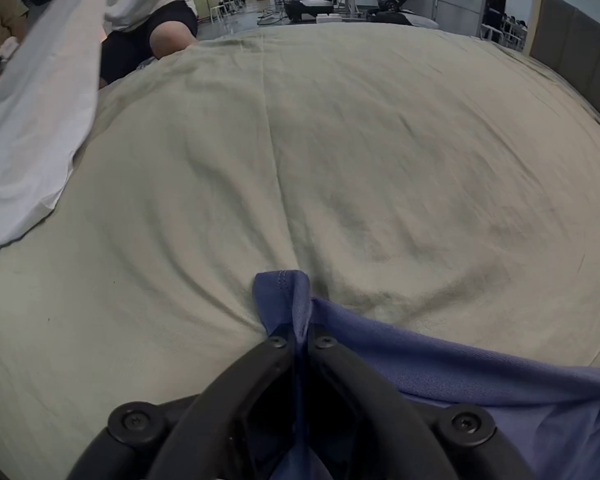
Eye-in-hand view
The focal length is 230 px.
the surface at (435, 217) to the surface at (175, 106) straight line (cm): 30.7
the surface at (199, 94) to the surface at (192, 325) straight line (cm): 27.7
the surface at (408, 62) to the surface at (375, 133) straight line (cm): 22.5
